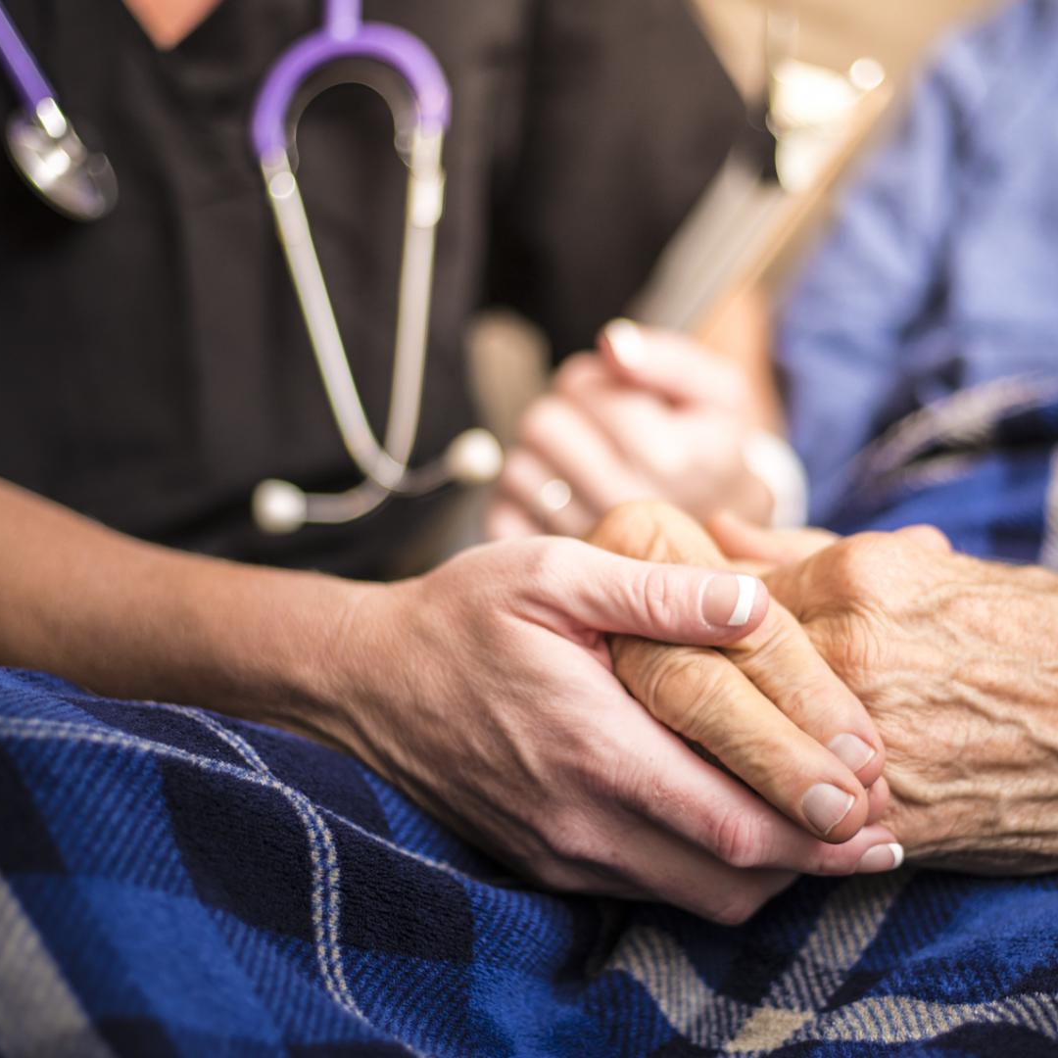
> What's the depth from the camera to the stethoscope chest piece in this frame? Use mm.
476 mm
